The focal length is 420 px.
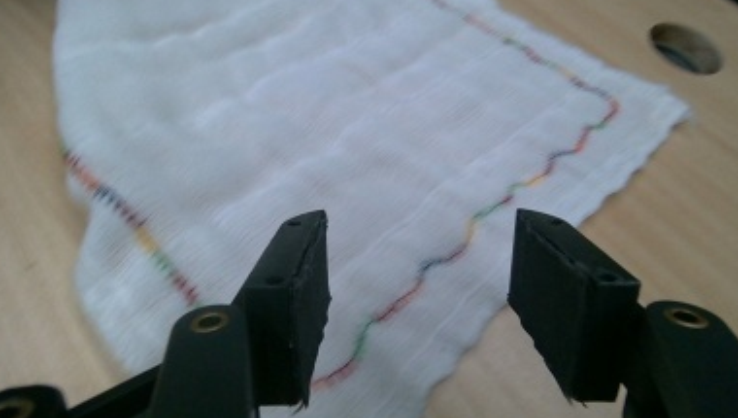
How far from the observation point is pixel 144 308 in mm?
151

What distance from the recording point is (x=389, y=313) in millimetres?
160

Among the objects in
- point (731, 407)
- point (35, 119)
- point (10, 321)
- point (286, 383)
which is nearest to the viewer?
point (731, 407)

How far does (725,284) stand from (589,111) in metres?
0.106

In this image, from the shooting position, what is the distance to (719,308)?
17.6 cm

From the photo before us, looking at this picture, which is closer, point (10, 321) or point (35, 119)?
point (10, 321)

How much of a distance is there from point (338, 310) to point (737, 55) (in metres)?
0.314

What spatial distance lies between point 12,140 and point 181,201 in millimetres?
75

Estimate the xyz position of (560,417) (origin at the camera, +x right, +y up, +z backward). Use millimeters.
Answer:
(69, -75, -148)

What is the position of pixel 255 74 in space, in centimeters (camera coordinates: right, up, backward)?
(-5.6, 6.6, -21.1)

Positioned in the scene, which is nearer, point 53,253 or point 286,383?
point 286,383

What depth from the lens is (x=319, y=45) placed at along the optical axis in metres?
0.226

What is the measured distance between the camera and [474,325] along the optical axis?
0.161 metres

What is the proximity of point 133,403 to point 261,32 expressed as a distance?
8.10 inches

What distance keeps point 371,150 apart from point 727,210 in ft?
0.594

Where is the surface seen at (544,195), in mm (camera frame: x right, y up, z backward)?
(83, 6, -195)

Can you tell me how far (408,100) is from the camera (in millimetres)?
215

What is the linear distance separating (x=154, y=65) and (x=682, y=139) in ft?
0.914

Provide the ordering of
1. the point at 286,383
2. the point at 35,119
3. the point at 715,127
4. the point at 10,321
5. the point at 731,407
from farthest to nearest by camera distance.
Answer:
the point at 715,127, the point at 35,119, the point at 10,321, the point at 286,383, the point at 731,407

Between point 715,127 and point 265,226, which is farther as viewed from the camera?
point 715,127

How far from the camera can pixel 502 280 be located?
17.2 cm

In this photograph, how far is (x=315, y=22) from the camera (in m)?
0.235

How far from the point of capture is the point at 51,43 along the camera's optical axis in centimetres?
20.6
